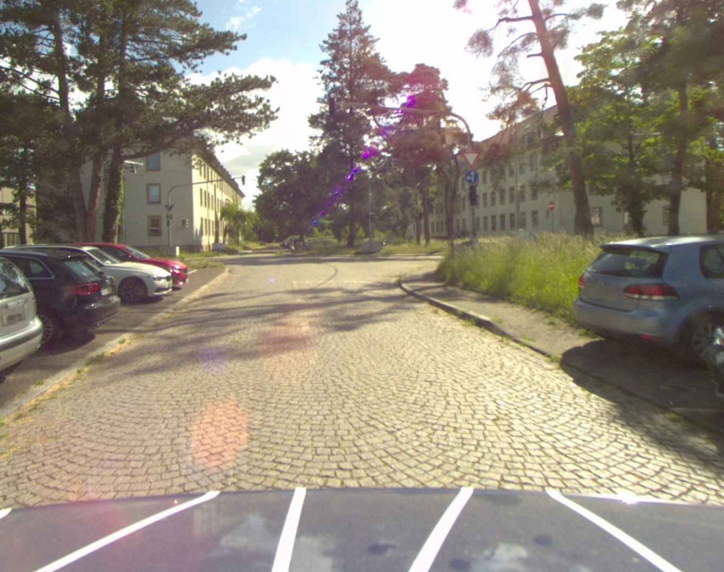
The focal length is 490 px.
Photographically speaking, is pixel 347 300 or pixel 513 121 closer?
pixel 347 300

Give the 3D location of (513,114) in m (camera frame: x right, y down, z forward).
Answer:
(6.81, -7.95, 23.22)

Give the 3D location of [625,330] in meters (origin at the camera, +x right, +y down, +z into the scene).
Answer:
(2.98, 0.48, 6.19)

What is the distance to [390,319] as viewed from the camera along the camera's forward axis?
10016 millimetres

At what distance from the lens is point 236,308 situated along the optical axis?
39.0ft

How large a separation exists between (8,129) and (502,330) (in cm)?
2035

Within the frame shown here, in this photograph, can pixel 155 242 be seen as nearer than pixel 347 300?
No

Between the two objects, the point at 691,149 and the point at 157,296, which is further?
the point at 691,149

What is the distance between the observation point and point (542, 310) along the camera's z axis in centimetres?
976

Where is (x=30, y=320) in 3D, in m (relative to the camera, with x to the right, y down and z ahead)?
(-3.87, 0.41, 5.34)

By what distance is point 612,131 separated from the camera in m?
29.3

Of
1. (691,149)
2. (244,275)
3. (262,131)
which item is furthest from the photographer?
(691,149)

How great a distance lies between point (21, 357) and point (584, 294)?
23.0 feet

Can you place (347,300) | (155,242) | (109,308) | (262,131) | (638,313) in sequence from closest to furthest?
(638,313) → (109,308) → (347,300) → (262,131) → (155,242)

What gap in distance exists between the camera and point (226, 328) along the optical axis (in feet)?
30.3

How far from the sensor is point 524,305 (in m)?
10.4

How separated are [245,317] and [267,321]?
2.50 ft

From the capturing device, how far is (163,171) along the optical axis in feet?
163

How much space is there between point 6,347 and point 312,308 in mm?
7206

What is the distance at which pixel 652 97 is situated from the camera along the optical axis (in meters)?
27.1

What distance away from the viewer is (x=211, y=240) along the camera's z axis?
6056 centimetres

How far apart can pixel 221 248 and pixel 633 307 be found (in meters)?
49.1

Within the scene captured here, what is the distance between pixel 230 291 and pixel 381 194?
30816 millimetres
